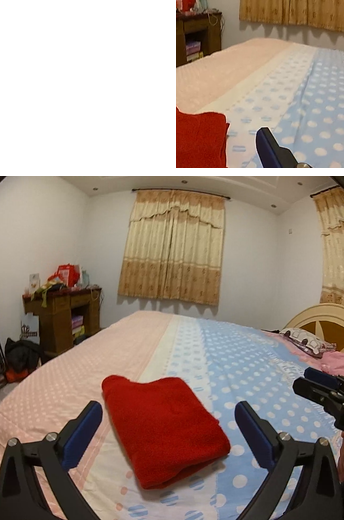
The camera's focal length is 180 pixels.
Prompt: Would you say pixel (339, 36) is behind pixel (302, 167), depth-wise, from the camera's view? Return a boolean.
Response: True

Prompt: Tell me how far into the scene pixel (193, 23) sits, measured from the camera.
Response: 2.00 m.

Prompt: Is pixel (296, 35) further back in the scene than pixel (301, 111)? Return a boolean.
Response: True

